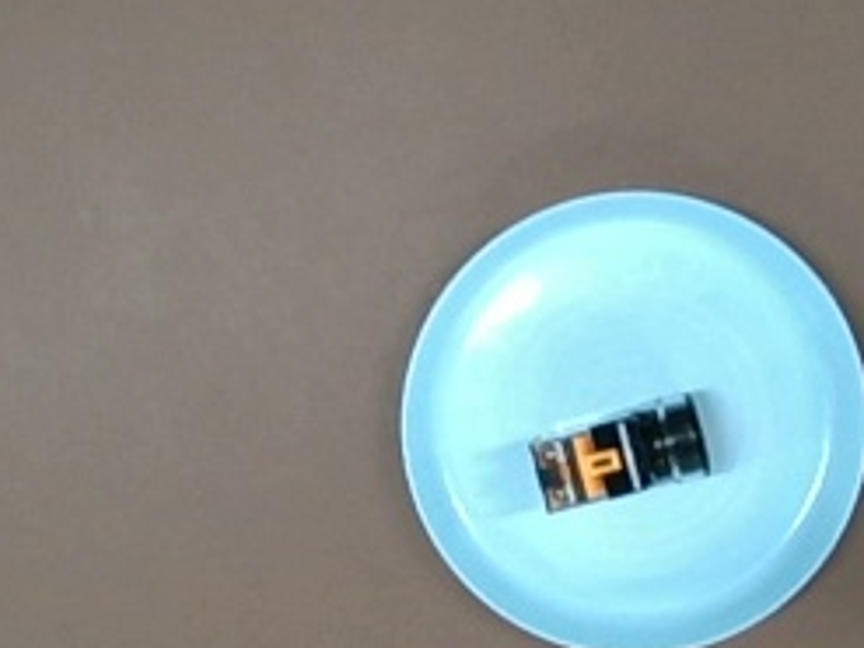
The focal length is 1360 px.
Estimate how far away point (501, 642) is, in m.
0.58
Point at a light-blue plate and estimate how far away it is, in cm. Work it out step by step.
Position in the image: (620, 299)
Edge pixels: (472, 259), (798, 586)
Size in the image = sqrt((798 - 472)^2 + (586 - 259)^2) = 462 px
Real size ≈ 18.5 cm
Depth = focal length * real size / size in the image = 1360 * 18.5 / 462 = 54.5 cm
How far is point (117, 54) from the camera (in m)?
0.56
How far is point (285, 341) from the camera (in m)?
0.57
